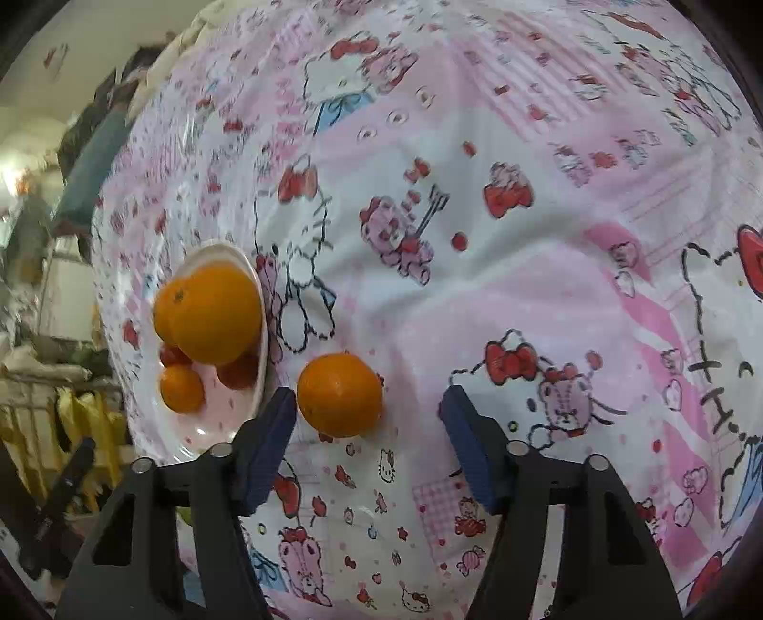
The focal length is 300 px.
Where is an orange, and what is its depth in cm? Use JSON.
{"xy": [337, 390], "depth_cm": 12.8}
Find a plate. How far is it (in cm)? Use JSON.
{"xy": [186, 436], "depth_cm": 21.7}
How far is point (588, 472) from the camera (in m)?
0.06
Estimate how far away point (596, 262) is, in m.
0.10
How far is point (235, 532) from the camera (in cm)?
4.8
